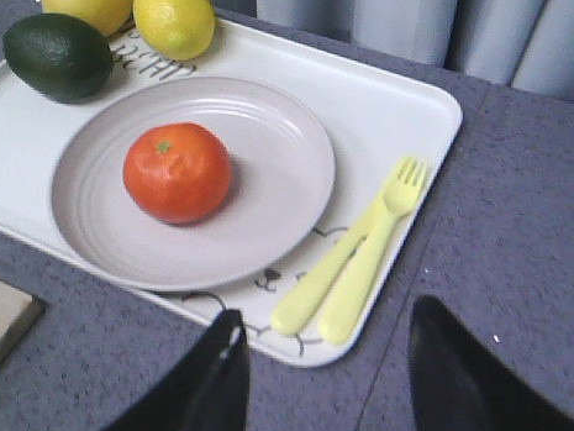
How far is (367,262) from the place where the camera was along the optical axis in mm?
405

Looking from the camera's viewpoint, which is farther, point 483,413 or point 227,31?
point 227,31

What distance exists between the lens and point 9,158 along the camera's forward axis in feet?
1.642

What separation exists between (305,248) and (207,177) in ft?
0.276

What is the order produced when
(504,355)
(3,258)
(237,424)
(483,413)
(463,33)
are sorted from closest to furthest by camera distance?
(483,413) → (237,424) → (504,355) → (3,258) → (463,33)

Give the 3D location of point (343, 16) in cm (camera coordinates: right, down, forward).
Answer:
(5.1, -17.9, 53.5)

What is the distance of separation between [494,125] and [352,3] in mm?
160

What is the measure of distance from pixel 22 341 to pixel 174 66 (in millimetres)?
271

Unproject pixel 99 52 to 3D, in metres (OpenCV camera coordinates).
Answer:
(-0.155, -0.136, 0.512)

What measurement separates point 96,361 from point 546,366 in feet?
0.901

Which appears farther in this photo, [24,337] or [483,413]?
[24,337]

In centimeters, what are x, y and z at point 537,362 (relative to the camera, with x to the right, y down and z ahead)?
(15.3, 9.0, 36.7)

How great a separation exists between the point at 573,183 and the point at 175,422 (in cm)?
43.9

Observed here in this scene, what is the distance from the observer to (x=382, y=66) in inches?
21.00

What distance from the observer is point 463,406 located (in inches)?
3.19

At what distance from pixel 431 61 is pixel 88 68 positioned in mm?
289

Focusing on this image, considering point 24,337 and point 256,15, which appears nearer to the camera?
point 24,337

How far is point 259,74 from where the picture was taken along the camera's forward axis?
1.787ft

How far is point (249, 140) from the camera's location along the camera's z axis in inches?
19.54

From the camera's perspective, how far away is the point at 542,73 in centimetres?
47.9

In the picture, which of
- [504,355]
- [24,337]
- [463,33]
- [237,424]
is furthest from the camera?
[463,33]

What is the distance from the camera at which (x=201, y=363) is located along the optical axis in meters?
0.093

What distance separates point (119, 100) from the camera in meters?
0.499
